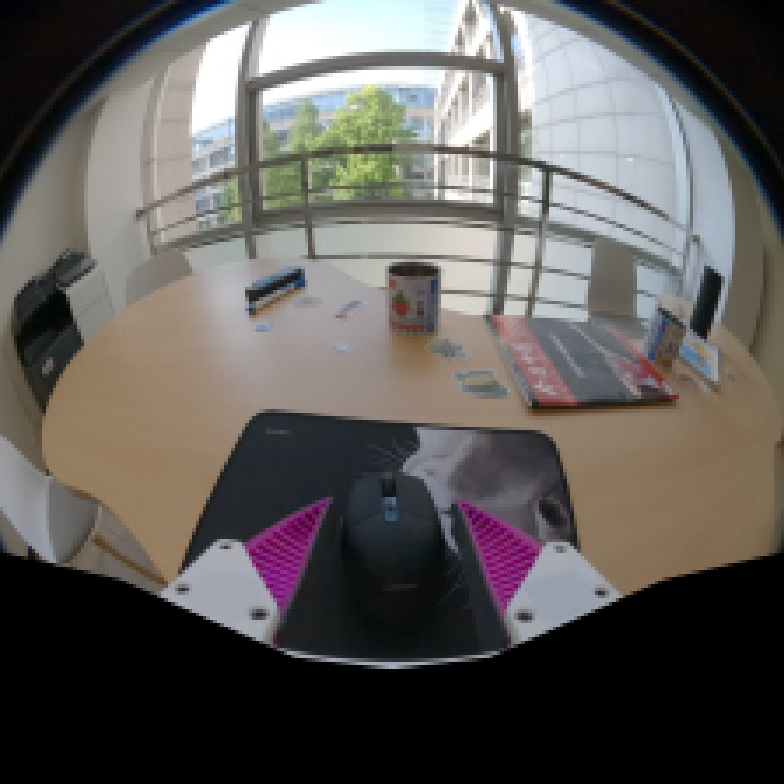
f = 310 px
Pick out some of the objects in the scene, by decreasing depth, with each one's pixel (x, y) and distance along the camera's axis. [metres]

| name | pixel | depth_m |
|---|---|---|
| white chair | [614, 267] | 1.079 |
| white chair | [166, 267] | 0.956 |
| sticker | [442, 348] | 0.387 |
| red and black magazine | [554, 362] | 0.356 |
| sticker | [477, 383] | 0.333 |
| black mouse pad | [281, 463] | 0.247 |
| black computer mouse | [393, 547] | 0.155 |

